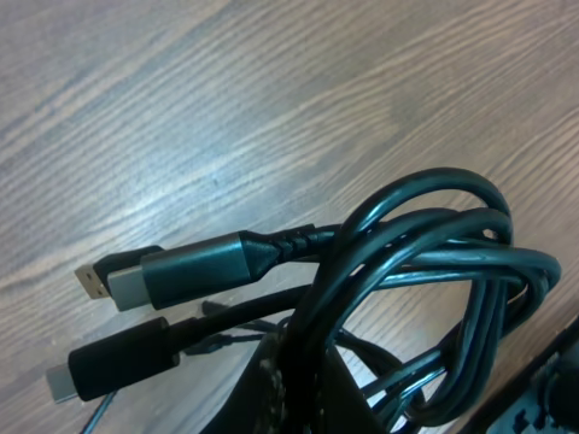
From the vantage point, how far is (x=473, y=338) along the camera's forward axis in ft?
0.409

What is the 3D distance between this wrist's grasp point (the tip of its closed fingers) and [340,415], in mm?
36

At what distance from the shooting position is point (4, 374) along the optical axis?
31.5 cm

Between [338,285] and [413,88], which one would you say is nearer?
[338,285]

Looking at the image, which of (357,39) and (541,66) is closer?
(357,39)

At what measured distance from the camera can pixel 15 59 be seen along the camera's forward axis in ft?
1.081

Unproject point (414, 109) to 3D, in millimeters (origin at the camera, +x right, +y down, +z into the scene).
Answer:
(131, -113, 406)

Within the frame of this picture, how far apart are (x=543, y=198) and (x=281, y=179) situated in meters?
0.306

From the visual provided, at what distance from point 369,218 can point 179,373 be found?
12.03 inches

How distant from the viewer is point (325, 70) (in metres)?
0.387

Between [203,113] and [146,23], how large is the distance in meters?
0.093

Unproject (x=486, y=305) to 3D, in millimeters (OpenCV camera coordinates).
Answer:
(61, 27, 117)

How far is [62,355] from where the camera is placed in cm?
32.4

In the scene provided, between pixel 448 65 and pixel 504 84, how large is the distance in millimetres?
75

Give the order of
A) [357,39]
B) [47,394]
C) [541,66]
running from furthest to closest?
[541,66] > [357,39] > [47,394]

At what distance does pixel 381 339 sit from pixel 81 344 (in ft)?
0.880

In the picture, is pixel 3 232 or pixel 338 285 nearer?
pixel 338 285

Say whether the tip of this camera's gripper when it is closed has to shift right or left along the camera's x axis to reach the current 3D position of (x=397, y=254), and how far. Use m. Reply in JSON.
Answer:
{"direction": "right", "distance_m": 0.022}

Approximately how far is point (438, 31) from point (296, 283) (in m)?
0.311

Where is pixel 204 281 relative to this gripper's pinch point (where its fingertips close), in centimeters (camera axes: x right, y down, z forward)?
(-2.6, -1.6, 1.2)

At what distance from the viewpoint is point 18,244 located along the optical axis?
32.2 centimetres

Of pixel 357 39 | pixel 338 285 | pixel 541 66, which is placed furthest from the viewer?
pixel 541 66

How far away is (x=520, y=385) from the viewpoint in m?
0.394

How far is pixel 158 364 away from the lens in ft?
0.380

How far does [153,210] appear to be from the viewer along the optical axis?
1.133 ft

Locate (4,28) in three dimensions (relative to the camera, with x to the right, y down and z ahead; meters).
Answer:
(-0.234, -0.155, 0.329)

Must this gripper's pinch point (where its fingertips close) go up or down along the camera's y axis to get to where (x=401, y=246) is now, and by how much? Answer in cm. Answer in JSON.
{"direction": "up", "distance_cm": 2.7}
